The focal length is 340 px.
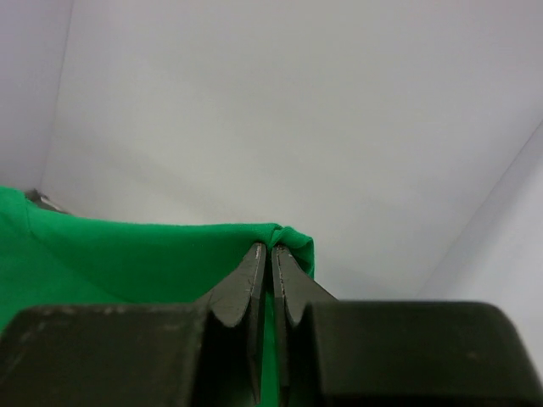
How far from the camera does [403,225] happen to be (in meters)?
0.839

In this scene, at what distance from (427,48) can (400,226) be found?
41.4 cm

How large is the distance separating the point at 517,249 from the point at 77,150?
115.9 centimetres

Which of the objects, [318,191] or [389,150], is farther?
[318,191]

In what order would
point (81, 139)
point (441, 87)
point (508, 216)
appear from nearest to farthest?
point (508, 216)
point (441, 87)
point (81, 139)

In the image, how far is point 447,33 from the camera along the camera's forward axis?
699mm

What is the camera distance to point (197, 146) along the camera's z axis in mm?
926

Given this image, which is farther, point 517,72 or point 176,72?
point 176,72

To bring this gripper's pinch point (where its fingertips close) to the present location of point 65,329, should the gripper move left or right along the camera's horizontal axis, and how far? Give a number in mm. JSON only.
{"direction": "left", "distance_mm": 20}

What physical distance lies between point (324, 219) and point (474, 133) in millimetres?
399

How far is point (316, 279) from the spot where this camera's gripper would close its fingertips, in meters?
0.830

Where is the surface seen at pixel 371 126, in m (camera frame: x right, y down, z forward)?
(0.244, -0.179, 0.793)

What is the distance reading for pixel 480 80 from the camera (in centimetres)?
70.6

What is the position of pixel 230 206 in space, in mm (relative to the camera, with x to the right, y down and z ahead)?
(-108, 12, 952)

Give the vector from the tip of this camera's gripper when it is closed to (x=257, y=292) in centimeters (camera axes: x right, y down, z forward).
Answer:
(-0.3, 0.3, -5.9)

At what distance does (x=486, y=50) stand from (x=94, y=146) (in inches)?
41.36

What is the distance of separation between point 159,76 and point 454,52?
71.9 centimetres

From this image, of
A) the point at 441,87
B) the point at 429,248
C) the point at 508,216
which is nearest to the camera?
the point at 508,216

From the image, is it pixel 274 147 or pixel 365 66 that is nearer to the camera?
pixel 365 66

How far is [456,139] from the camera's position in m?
0.752

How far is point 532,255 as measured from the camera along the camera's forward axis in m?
0.540

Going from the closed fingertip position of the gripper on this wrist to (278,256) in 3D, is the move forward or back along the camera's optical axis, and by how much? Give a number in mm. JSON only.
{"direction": "back", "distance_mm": 28}

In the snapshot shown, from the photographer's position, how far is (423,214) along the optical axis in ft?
2.682

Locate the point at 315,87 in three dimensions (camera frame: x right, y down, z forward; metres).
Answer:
(0.112, -0.275, 0.802)

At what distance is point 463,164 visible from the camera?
76.3 cm

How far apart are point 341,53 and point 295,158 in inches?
10.51

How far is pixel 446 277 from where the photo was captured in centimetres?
77.8
